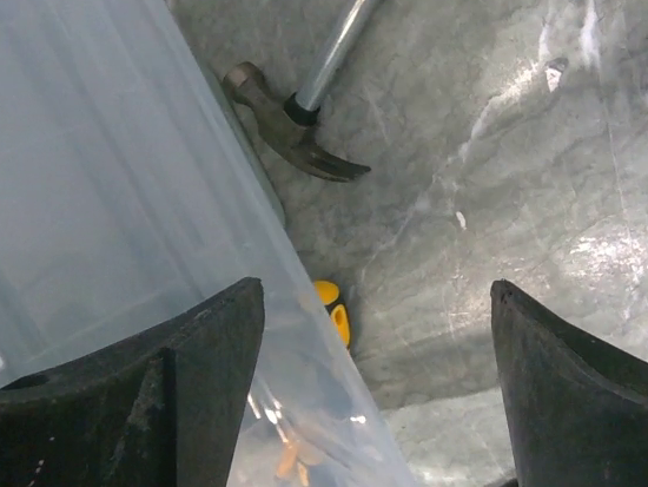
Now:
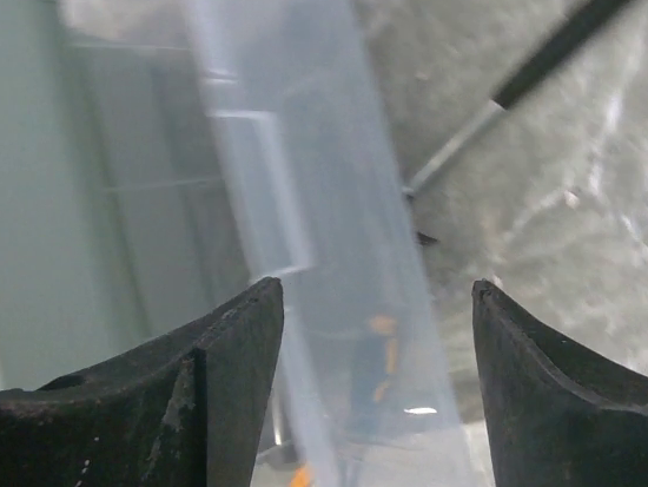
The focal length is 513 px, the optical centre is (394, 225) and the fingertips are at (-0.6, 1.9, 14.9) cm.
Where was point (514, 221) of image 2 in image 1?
[469, 125]
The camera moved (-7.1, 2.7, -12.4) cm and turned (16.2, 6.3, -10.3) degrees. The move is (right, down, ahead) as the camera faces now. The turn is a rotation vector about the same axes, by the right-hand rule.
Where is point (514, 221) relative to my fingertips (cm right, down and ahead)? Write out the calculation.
Same point in image 1: (469, 125)
Lens distortion: small
With the camera's turn undone = (469, 125) rotated by (-16.2, -6.3, 10.3) degrees = (415, 281)
Disparity in x = 415 - 514 = -99 px
Pixels from centre = 415 - 394 = 21 px
Depth = (focal length * move right - pixels from centre * move ahead) / disparity = (513 * (-7.1) - 21 * (-12.4)) / (-99) = (-3642.3 - (-260.4)) / (-99) = -3381.9 / (-99) = 34.2 cm
Right of the camera = (x - centre x) * depth / focal length = (514 - 394) * 34.2 / 513 = 8.0 cm
Down from the camera = (y - centre y) * depth / focal length = (221 - 225) * 34.2 / 513 = -0.3 cm
Offset = (right, down, depth) - fingertips = (8.0, -0.3, 34.2) - (-0.6, 1.9, 14.9) = (8.6, -2.2, 19.3) cm
Would closing now pinch that exact spot? no
